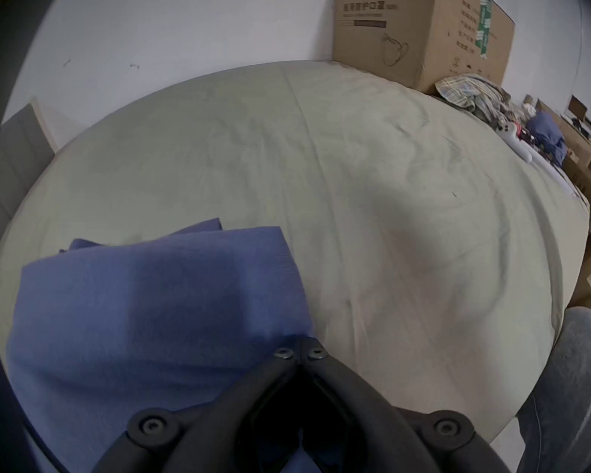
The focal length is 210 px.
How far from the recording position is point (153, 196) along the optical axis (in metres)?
0.186

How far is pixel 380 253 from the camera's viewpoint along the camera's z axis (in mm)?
139

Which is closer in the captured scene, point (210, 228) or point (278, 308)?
point (278, 308)

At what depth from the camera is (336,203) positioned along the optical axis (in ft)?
0.548

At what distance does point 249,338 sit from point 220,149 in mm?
210

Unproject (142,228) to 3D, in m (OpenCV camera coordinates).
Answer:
(-0.137, -0.008, 0.160)

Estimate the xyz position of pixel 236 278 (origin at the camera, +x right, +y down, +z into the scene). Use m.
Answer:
(-0.035, 0.025, 0.122)

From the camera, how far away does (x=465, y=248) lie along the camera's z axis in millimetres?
139

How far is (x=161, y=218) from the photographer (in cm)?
16.6

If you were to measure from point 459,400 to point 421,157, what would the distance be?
245 mm

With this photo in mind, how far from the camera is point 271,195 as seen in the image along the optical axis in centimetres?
17.5

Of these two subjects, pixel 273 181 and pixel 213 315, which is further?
pixel 273 181

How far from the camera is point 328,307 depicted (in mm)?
118

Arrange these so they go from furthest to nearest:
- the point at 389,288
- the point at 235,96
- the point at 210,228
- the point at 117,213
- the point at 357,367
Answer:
the point at 235,96, the point at 117,213, the point at 210,228, the point at 389,288, the point at 357,367

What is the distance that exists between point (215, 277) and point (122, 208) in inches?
6.26

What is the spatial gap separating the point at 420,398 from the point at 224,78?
0.845 meters

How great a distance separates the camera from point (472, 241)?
0.468 ft

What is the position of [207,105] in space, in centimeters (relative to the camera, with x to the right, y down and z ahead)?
(-17.8, -26.4, 35.5)

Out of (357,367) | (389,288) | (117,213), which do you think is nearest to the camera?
(357,367)

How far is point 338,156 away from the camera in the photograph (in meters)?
0.210

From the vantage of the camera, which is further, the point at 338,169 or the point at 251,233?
the point at 338,169

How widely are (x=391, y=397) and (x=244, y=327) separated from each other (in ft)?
0.297

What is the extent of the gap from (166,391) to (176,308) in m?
0.053
